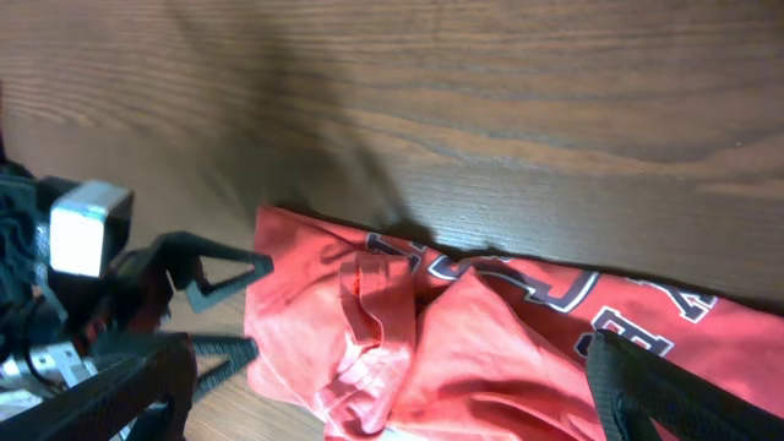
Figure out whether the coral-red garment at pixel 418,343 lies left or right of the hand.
Going by the photo, right.

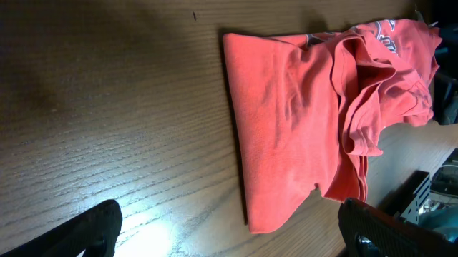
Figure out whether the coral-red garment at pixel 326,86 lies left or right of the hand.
Going by the photo, right.

